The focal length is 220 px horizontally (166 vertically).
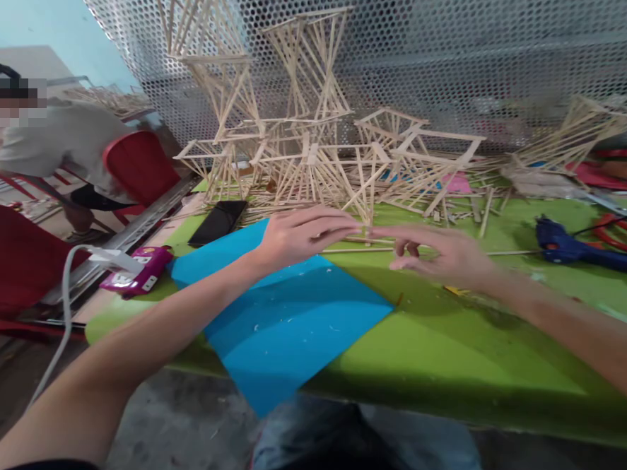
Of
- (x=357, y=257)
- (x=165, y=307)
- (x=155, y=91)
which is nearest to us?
(x=165, y=307)

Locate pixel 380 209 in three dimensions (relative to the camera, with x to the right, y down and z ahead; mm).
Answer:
(134, -69, 455)

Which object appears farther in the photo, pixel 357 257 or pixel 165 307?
pixel 357 257

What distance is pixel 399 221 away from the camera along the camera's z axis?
16.87 inches

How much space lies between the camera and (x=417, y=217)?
43.2 cm

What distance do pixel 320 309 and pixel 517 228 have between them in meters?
0.381

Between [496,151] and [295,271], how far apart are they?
2.103 feet

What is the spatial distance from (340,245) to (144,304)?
12.85 inches

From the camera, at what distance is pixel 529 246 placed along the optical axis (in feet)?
1.213

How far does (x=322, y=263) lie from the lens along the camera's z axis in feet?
1.160

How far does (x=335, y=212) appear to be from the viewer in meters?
0.243

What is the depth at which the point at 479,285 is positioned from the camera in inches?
9.79

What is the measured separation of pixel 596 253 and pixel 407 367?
0.331 meters

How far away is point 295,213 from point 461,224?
12.90 inches

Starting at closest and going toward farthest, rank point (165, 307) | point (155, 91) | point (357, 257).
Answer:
point (165, 307), point (357, 257), point (155, 91)

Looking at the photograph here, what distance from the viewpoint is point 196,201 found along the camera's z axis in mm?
513

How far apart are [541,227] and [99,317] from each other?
2.271 ft

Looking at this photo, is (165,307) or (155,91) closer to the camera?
(165,307)

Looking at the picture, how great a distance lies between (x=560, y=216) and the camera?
0.416 m

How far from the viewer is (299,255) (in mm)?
256

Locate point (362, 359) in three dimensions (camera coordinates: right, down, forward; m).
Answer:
(0.053, 0.184, 0.255)

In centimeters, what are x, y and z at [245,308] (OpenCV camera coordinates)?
(-9.3, 13.3, 29.9)
